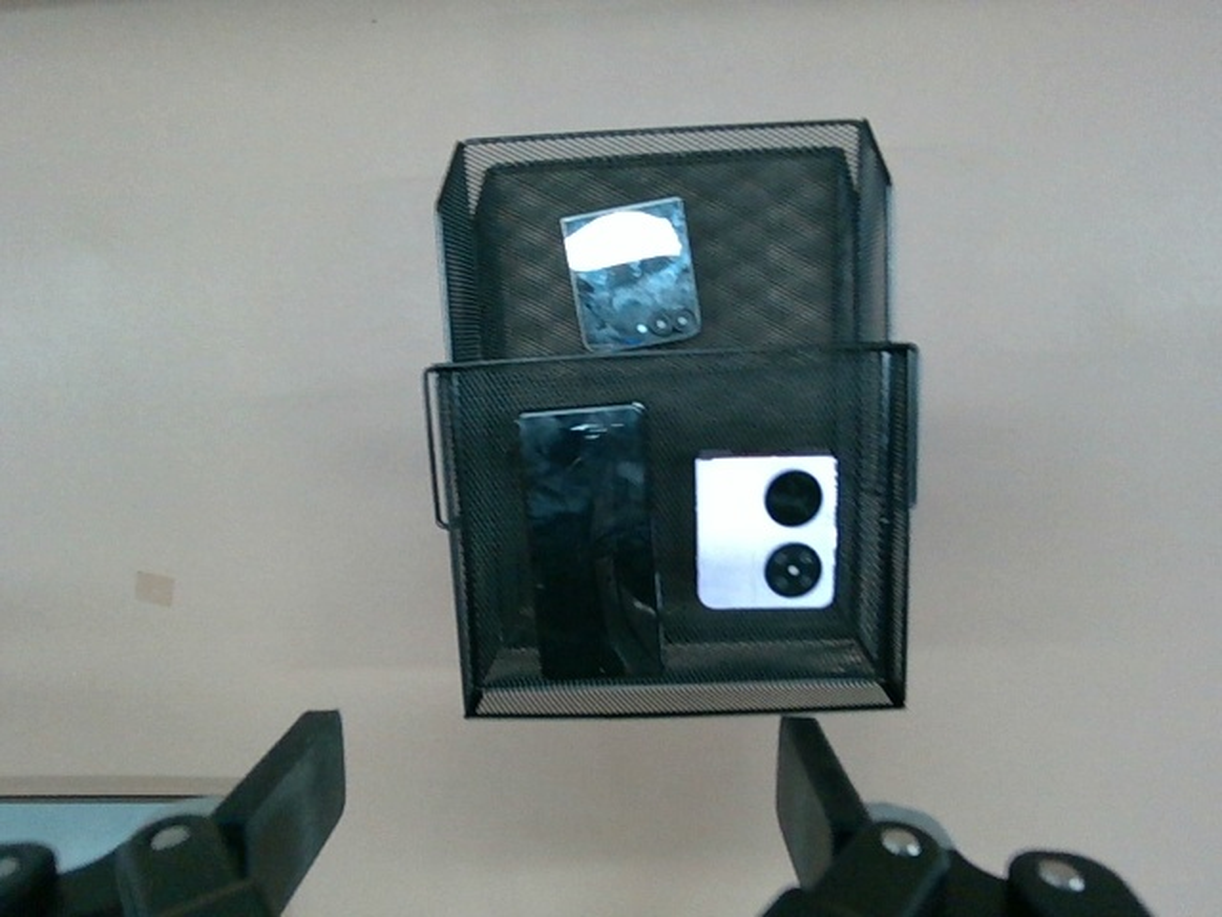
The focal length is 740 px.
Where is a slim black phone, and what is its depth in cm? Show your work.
Location: (583, 453)
Edges: (580, 409), (603, 676)
Apparent size = √((603 − 580)² + (676 − 409)²) = 268 px
Actual size ≈ 15.6 cm
Distance = focal length × actual size ÷ apparent size = 740 × 15.6 ÷ 268 = 43.1 cm
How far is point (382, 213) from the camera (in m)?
0.52
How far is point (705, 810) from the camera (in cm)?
58.5
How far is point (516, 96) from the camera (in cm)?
50.9
